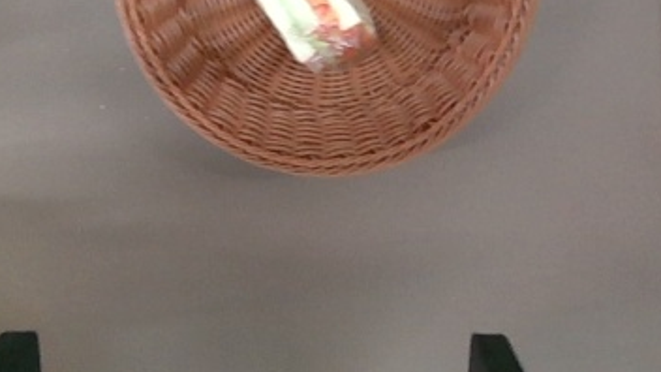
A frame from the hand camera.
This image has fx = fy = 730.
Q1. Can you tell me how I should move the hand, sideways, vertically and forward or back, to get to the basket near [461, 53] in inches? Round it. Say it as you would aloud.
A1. five inches to the right, one inch up, sixteen inches forward

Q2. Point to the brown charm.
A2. not in frame

